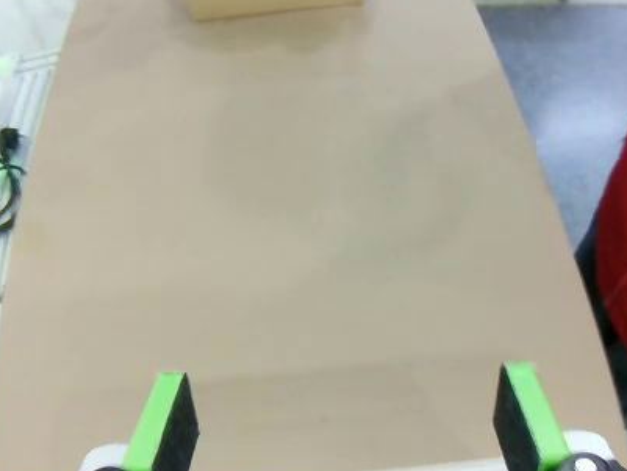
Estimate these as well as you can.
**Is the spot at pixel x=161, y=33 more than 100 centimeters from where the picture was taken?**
no

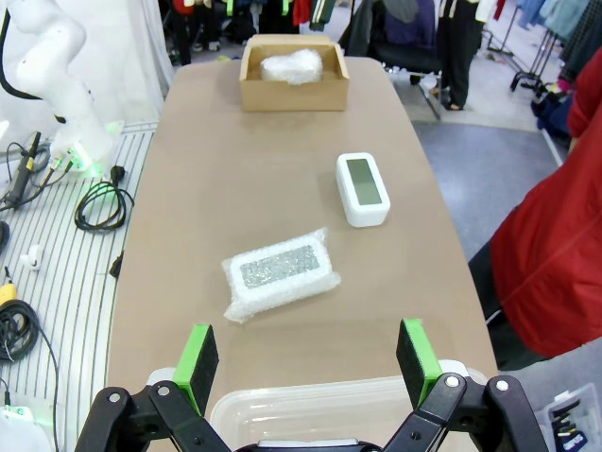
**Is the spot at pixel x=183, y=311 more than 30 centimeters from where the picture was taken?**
yes

